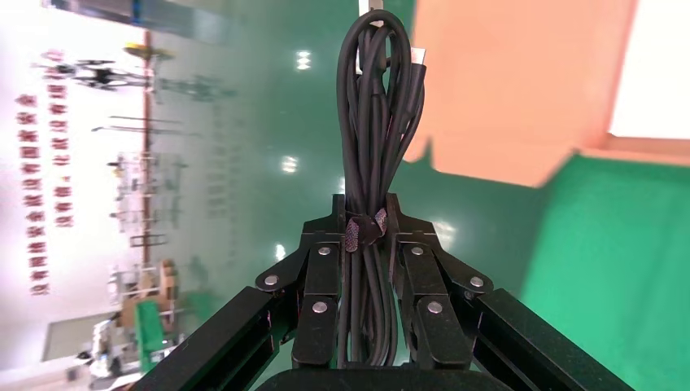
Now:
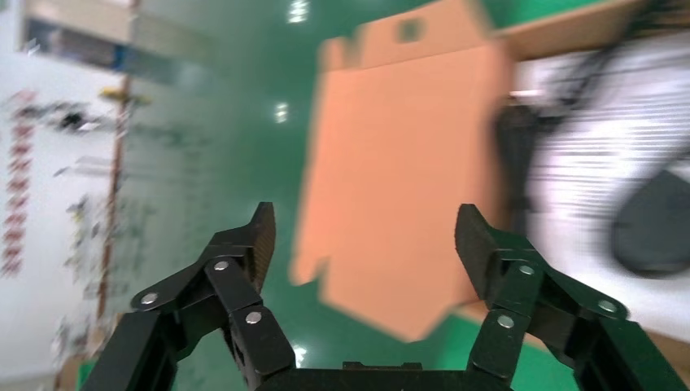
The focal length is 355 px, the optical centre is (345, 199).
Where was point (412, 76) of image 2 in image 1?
out of view
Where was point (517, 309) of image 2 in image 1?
on the gripper
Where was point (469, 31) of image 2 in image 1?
out of view
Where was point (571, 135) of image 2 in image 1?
out of view
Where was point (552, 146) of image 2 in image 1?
out of view
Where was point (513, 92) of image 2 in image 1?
out of view
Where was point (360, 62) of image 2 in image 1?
out of view
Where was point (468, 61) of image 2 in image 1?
out of view
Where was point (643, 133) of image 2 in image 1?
out of view
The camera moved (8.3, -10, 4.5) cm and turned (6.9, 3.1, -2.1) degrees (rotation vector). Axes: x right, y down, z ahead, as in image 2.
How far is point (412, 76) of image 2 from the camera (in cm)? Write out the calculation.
Match in image 1: out of view, so can't triangulate
Depth: about 41.2 cm
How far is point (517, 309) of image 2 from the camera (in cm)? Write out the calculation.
Match in image 1: it moves with the camera, so can't triangulate
Depth: about 9.4 cm
